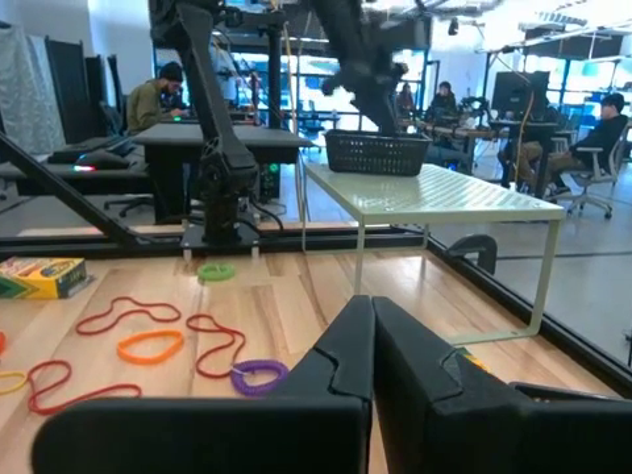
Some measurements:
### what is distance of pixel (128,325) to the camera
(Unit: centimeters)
48.9 cm

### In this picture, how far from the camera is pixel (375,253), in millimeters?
745 mm

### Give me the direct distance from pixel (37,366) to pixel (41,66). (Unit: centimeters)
552.9 cm

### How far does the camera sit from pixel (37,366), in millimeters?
413 mm

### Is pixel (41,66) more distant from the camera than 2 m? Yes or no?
yes

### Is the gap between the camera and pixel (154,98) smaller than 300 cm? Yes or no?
no

